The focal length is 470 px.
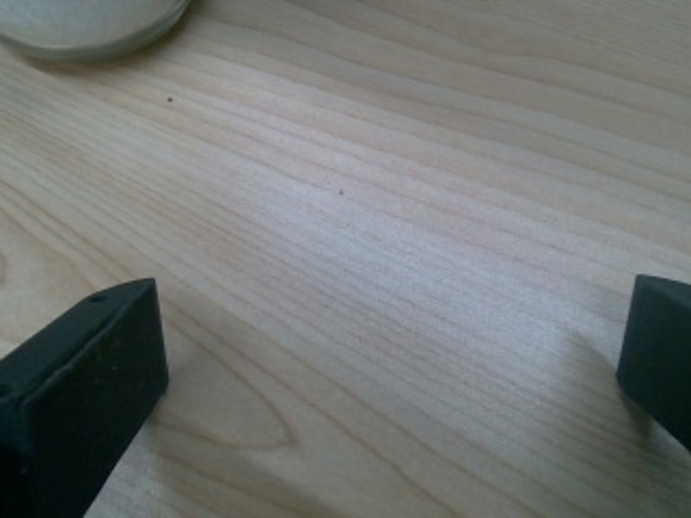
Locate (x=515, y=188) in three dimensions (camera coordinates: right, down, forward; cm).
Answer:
(3.2, -1.3, 8.9)

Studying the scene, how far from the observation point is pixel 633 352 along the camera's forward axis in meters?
0.063

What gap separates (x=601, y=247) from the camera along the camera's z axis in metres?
0.083

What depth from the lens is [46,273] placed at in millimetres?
80

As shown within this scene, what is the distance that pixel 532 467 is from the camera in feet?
0.221

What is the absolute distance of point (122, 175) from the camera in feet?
0.295

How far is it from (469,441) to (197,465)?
0.130 ft

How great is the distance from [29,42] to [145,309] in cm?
7.5

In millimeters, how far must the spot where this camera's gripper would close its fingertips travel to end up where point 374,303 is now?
34

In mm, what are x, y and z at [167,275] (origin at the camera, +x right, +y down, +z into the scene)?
(-31, 3, 81)

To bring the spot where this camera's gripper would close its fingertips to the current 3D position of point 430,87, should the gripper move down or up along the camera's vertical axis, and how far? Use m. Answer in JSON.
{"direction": "up", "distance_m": 0.044}

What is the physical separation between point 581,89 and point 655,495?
78 mm

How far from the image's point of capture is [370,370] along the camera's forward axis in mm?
73

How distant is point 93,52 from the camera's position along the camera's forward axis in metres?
0.098

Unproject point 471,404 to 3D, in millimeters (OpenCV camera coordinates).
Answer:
(19, 22, 71)

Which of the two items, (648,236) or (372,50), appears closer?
(648,236)

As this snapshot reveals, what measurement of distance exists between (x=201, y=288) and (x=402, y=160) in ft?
0.146

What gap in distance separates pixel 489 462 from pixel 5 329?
0.079m

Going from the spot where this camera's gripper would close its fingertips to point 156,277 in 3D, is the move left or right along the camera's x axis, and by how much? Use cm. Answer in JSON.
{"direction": "left", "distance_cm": 4.1}

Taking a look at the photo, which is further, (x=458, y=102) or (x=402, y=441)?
(x=458, y=102)

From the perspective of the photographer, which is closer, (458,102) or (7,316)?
(7,316)

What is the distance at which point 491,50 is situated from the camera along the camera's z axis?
106mm

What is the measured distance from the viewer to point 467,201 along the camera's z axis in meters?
0.088

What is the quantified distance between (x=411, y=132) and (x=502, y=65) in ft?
0.095

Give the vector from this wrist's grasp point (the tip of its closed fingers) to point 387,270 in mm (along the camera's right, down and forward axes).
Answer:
(-1, -5, -31)
